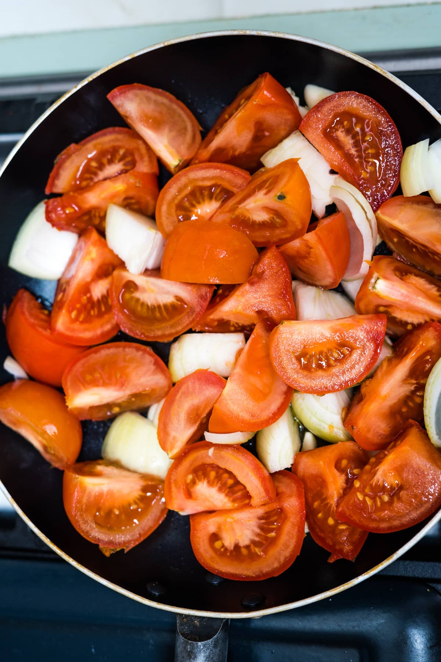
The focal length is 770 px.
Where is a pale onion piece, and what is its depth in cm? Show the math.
Location: (41, 248)
Endpoints: (39, 202), (43, 279)
Apparent size = √((43 - 39)² + (279 - 202)²) = 77 px
Actual size ≈ 3.9 cm
Distance from the camera = focal length · actual size / apparent size = 770 · 3.9 / 77 = 39.0 cm
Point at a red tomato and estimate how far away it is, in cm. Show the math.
Location: (328, 494)
Endpoints: (326, 447), (336, 559)
Apparent size = √((336 - 326)² + (559 - 447)²) = 112 px
Actual size ≈ 5.2 cm
Distance from the camera = focal length · actual size / apparent size = 770 · 5.2 / 112 = 35.8 cm
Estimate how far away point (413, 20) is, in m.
0.380
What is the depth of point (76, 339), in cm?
38.1
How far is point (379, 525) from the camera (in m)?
0.341
